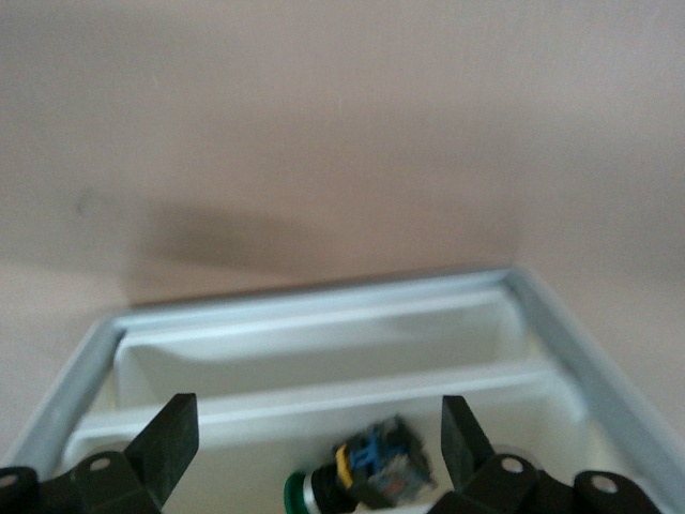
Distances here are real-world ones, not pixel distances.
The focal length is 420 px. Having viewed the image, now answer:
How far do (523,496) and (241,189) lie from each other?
203 millimetres

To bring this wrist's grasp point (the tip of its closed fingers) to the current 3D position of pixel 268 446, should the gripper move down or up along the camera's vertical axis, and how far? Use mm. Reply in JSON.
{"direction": "down", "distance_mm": 39}

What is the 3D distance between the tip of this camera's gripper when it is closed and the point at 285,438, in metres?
0.072

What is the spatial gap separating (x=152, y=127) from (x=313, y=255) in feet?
0.384

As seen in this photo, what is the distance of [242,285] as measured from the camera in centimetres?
27.8

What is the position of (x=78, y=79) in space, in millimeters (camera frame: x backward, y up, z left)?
(-205, 91, 133)

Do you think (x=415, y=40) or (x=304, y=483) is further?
(x=304, y=483)

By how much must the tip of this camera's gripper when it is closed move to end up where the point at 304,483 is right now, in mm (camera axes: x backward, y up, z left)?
(-66, -62, 13)

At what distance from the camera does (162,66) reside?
0.670 ft

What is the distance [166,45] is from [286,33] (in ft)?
0.191

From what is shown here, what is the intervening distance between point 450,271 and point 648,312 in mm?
169

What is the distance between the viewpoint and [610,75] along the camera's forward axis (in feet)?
0.725

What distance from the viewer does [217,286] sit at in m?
0.277

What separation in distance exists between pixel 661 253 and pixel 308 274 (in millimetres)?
247

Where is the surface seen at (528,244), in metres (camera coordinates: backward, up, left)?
(-0.276, 0.011, -0.122)

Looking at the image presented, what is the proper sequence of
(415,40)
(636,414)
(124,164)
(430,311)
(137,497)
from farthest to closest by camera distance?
(430,311) → (124,164) → (415,40) → (636,414) → (137,497)

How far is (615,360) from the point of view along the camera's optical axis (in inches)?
13.57

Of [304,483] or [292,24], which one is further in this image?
[304,483]

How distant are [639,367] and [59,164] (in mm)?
452

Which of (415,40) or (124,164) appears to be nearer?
(415,40)

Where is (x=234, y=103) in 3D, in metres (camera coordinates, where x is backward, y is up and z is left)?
(-0.216, 0.083, 0.058)

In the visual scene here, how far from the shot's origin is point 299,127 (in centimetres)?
22.5

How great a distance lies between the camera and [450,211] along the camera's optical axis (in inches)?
10.18

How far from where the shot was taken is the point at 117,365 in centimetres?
25.2

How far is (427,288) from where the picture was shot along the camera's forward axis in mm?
271

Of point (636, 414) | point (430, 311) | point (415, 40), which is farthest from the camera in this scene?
point (430, 311)

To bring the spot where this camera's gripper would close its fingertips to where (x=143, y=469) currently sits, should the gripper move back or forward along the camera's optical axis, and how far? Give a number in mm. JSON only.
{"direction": "back", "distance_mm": 52}
